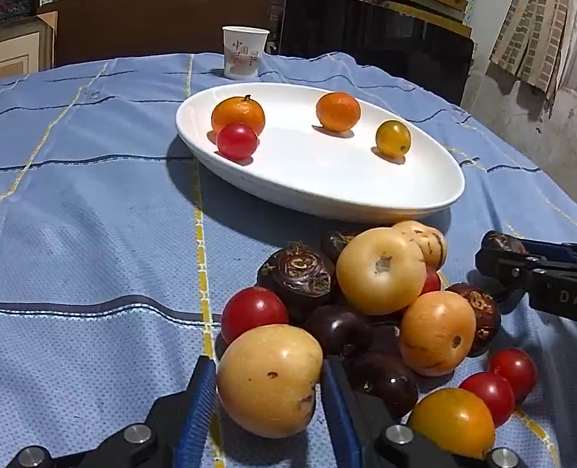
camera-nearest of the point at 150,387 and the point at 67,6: point at 150,387
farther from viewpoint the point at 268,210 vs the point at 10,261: point at 268,210
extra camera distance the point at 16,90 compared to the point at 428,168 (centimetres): 9
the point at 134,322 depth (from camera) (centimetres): 15
